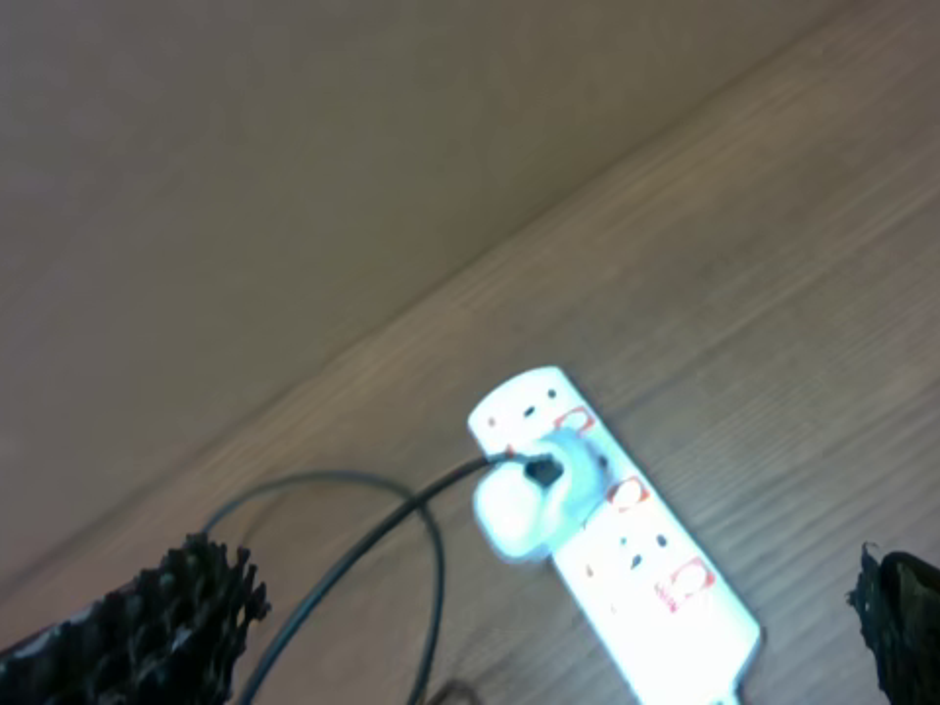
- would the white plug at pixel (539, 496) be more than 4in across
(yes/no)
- no
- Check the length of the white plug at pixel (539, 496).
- around 0.071m
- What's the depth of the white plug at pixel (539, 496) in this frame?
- around 0.326m
